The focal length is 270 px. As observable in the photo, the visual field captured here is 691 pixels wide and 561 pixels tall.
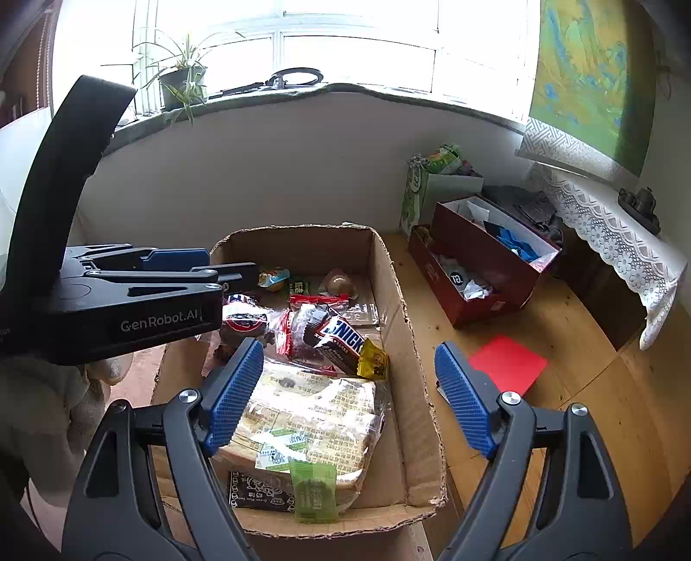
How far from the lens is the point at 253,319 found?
193 millimetres

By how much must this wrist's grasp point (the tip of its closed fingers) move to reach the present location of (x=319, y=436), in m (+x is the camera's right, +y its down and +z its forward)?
(-0.018, 0.061, 0.008)

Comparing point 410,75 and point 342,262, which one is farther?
point 410,75

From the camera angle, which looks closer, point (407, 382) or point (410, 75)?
point (407, 382)

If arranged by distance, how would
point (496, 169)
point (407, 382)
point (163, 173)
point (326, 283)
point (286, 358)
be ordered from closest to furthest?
point (407, 382) < point (286, 358) < point (326, 283) < point (163, 173) < point (496, 169)

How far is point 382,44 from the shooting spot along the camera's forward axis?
3.298 feet

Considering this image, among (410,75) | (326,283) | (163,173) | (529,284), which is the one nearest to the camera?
(326,283)

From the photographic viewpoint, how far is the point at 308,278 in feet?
0.970

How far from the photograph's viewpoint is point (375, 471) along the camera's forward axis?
145mm

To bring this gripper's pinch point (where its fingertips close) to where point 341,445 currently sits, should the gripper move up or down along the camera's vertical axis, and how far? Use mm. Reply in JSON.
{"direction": "down", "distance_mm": 65}

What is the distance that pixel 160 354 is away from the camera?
0.211m

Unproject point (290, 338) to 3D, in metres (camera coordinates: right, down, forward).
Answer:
(-0.044, 0.051, 0.200)

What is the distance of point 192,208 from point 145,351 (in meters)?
0.547

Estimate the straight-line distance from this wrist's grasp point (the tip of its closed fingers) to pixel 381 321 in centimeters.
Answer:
11.2

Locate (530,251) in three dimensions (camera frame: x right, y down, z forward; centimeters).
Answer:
(46.1, -5.3, 55.7)

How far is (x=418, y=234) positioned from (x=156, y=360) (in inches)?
25.69

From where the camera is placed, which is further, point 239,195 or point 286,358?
point 239,195

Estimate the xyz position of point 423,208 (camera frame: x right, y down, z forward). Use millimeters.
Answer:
(206, -173, 685)

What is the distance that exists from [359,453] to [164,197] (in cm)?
75.8

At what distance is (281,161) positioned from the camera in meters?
0.627

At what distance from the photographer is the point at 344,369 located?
0.605ft

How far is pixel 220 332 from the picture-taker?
18.5 cm

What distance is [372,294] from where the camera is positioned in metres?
0.274

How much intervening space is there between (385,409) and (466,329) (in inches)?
17.41

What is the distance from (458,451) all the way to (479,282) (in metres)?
0.373

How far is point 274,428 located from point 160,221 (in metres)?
0.742

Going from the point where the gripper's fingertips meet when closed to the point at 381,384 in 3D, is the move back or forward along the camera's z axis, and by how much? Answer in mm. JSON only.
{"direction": "forward", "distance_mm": 49}
